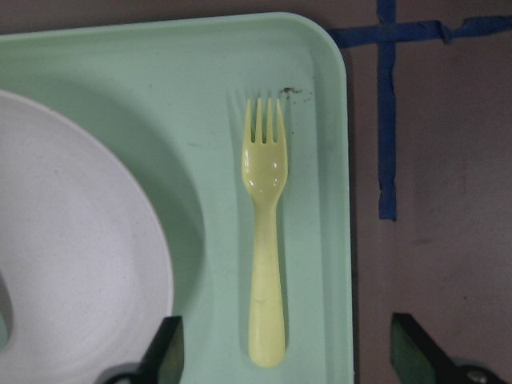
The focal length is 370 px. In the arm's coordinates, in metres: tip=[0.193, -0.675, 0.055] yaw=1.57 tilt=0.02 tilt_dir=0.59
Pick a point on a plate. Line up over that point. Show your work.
Plate: pixel (86, 272)
Going straight down, the gripper lands at: (277, 280)
Error right in the image ~ -0.112 m
Error up in the image ~ 0.007 m
Image right, in the arm's axes = (cos(yaw), sin(yaw)) = (cos(1.57), sin(1.57)) = (0.001, 1.000)
Image up, in the arm's axes = (-sin(yaw), cos(yaw)) = (-1.000, 0.001)
Move = error right * image right + error up * image up = -0.112 * (0.001, 1.000) + 0.007 * (-1.000, 0.001) = (-0.007, -0.112) m
Target = tip + move = (0.193, -0.675) + (-0.007, -0.112) = (0.186, -0.787) m
Length of the move = sqrt((-0.007)**2 + (-0.112)**2) = 0.112 m
Lined up before the move (within 0.02 m)? 0.112 >= 0.02, so no
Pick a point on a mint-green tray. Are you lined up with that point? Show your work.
Mint-green tray: pixel (161, 91)
Going straight down, the gripper lands at: (277, 280)
Error right in the image ~ -0.062 m
Error up in the image ~ 0.109 m
Image right, in the arm's axes = (cos(yaw), sin(yaw)) = (cos(1.57), sin(1.57)) = (0.001, 1.000)
Image up, in the arm's axes = (-sin(yaw), cos(yaw)) = (-1.000, 0.001)
Move = error right * image right + error up * image up = -0.062 * (0.001, 1.000) + 0.109 * (-1.000, 0.001) = (-0.109, -0.062) m
Target = tip + move = (0.193, -0.675) + (-0.109, -0.062) = (0.084, -0.737) m
Length of the move = sqrt((-0.109)**2 + (-0.062)**2) = 0.125 m
Lined up (within 0.02 m)? 0.125 >= 0.02, so no
